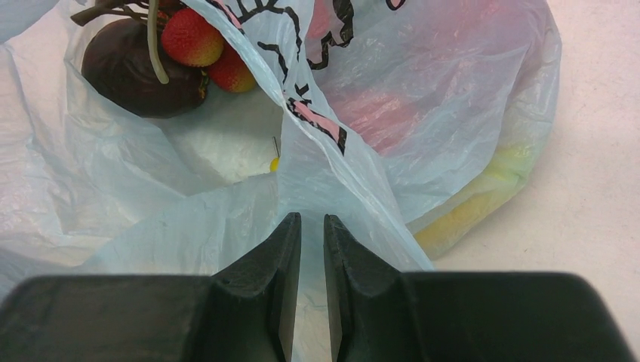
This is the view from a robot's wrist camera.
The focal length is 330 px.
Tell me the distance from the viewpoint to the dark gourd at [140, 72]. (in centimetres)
About 22.2 cm from the camera.
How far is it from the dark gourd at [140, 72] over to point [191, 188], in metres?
It comes to 0.088 m.
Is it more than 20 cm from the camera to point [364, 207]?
No.
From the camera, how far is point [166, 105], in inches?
Approximately 9.5 in.
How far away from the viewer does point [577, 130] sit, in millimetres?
Somewhere near 201 mm.
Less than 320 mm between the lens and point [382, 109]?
Yes.
